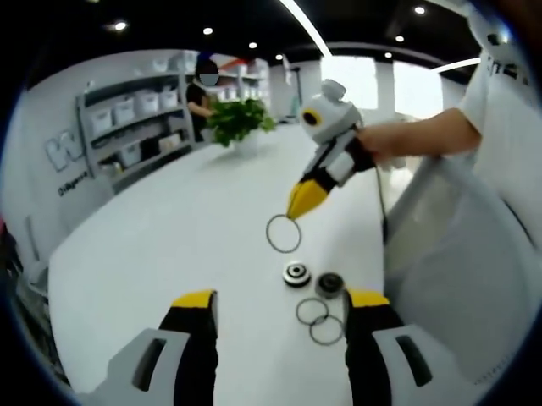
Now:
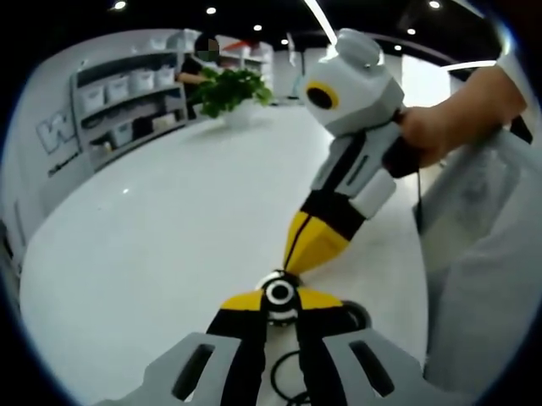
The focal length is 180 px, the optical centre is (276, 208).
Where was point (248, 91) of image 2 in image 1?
[254, 123]
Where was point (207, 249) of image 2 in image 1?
[250, 253]
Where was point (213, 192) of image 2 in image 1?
[244, 216]
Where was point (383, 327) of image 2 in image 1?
[354, 288]
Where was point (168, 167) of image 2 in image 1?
[196, 194]
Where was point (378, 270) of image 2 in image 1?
[351, 258]
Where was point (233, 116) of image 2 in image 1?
[242, 144]
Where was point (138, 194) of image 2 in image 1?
[178, 217]
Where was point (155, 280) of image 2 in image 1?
[218, 274]
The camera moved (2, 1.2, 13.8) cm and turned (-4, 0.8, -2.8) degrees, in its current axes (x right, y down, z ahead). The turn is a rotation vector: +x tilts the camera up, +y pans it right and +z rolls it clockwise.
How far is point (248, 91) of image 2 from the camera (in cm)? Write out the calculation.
Match in image 1: (254, 123)
Lens distortion: too large to triangulate
Depth ≈ 60.5 cm
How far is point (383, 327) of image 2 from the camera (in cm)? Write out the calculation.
Match in image 1: (354, 288)
Lens distortion: too large to triangulate
Depth ≈ 10.2 cm
